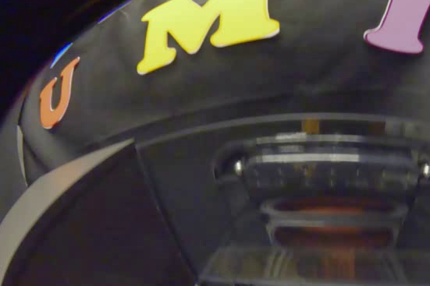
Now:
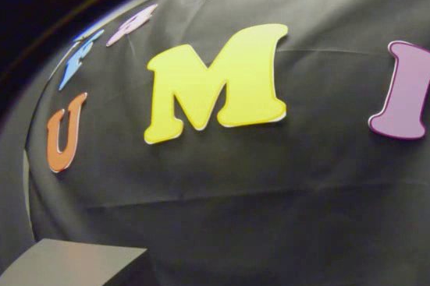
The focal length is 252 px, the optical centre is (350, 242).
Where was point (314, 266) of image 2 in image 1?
hidden
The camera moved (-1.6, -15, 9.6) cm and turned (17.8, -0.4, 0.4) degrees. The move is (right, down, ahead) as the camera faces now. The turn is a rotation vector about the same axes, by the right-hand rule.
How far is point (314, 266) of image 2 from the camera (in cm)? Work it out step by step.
Same point in image 1: hidden, so can't triangulate
Estimated depth ~ 50.1 cm
